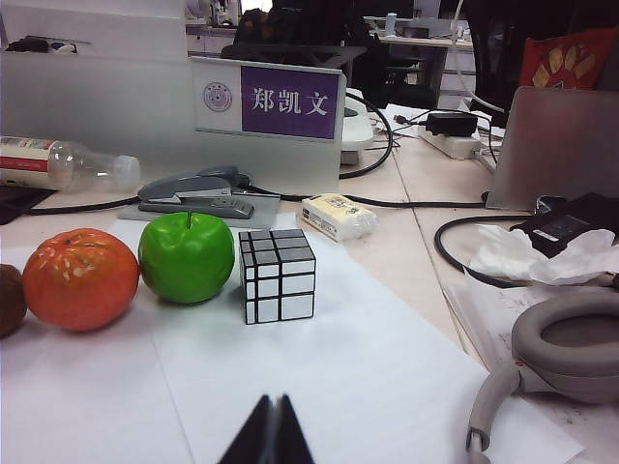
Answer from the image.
- the spot at pixel (403,91) distance to camera: 324.0 centimetres
- the spot at pixel (586,132) distance to camera: 56.1 centimetres
- the white paper sheet near (320,377) distance to camera: 31.8 centimetres
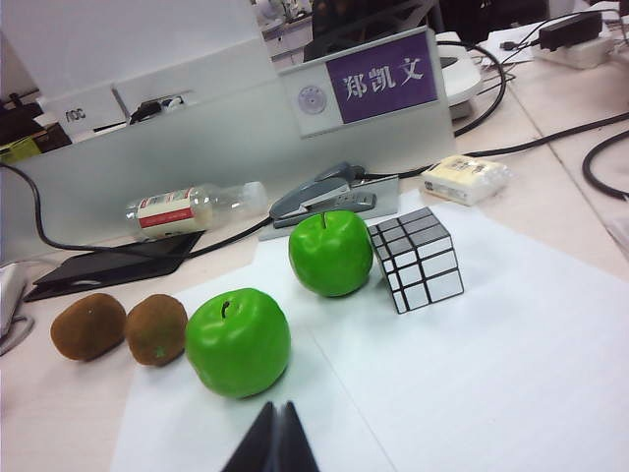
- the white paper sheet near (491,364) distance to camera: 30.5 centimetres
- the spot at pixel (246,168) distance to camera: 64.5 centimetres
- the spot at pixel (85,68) distance to camera: 81.4 centimetres
